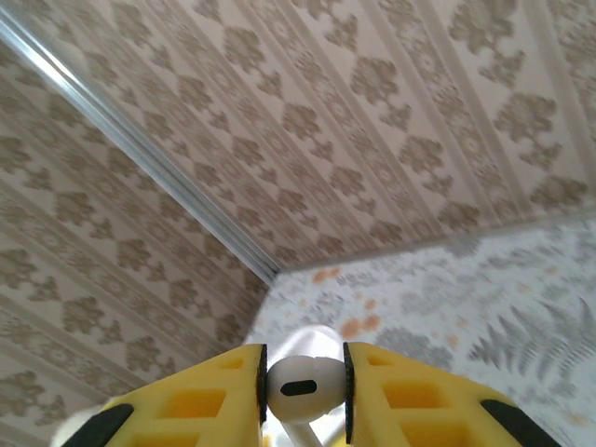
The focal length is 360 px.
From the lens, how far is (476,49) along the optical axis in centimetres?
41.7

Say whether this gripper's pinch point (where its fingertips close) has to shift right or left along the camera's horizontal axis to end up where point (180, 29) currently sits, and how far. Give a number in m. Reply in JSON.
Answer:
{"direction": "left", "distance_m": 0.182}

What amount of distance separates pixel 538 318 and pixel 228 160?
56.9cm

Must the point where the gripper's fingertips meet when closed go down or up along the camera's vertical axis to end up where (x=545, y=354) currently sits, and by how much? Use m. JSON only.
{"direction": "down", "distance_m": 0.110}

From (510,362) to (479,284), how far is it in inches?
4.87

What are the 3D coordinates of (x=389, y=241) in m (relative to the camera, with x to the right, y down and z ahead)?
(0.175, 0.036, 0.716)

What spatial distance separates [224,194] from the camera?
31.79 inches

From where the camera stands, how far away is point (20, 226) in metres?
0.604

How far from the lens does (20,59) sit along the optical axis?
653mm

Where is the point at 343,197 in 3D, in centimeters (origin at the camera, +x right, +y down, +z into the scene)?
(7.9, -4.7, 67.8)

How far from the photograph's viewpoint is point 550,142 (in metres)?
0.461

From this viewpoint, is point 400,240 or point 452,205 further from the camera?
point 400,240

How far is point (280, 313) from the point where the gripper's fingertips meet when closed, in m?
0.702

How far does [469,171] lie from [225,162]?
44.7 centimetres

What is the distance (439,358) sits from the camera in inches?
18.75

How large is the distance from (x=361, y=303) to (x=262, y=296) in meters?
0.360

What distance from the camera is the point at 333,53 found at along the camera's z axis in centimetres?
48.4

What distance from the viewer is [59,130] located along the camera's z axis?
67.5 cm

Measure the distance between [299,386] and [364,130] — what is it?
511 millimetres

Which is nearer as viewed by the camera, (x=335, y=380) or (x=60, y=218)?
(x=335, y=380)

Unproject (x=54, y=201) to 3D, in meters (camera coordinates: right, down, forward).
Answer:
(-0.442, -0.039, 0.646)

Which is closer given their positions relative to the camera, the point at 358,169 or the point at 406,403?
the point at 406,403

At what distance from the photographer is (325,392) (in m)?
0.086

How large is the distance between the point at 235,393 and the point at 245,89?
1.883 ft

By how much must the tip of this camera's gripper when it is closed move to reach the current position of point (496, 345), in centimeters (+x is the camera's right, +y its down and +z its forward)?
(23.8, 11.3, 34.6)

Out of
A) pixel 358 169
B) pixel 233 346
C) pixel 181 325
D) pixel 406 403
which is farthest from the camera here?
pixel 233 346

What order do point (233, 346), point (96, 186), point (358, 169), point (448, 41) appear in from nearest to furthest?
1. point (448, 41)
2. point (358, 169)
3. point (96, 186)
4. point (233, 346)
